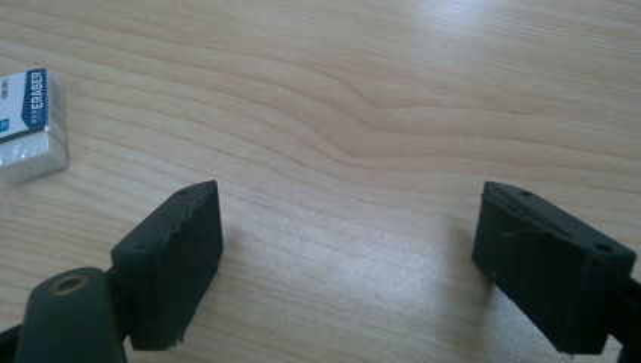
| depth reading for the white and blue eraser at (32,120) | 11.3 cm |
